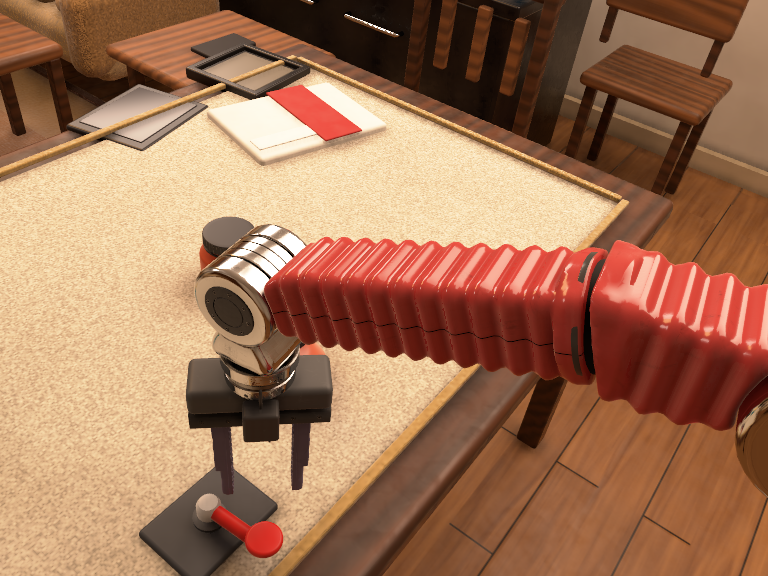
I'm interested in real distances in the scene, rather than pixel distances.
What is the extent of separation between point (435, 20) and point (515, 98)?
0.408 meters

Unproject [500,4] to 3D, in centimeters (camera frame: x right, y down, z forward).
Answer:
(36.6, -89.0, 215.3)

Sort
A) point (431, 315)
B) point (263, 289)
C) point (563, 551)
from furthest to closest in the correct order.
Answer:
1. point (563, 551)
2. point (263, 289)
3. point (431, 315)

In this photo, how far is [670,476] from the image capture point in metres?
1.796

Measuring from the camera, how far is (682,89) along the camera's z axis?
245.0cm

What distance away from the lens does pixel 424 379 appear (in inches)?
36.26

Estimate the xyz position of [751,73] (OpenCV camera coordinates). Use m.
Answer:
(1.495, -0.872, 2.789)

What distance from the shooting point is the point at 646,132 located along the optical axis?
122.35 inches

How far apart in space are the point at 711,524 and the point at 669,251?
3.777 ft

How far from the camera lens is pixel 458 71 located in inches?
94.18

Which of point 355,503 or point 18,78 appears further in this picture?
point 18,78

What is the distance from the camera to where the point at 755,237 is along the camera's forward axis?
8.828ft

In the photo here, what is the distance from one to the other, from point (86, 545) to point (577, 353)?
0.569 meters

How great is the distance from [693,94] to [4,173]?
2205 millimetres

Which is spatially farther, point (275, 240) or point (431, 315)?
point (275, 240)

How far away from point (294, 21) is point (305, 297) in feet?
8.253

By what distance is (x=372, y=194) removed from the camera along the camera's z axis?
1241 mm

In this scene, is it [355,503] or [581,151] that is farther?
[581,151]

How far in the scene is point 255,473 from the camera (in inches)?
31.00

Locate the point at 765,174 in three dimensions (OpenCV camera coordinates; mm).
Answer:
(1612, -479, 2897)

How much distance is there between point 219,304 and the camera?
1.719 ft

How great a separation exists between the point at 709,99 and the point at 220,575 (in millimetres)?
2357

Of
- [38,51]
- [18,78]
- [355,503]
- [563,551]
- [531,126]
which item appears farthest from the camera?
[18,78]
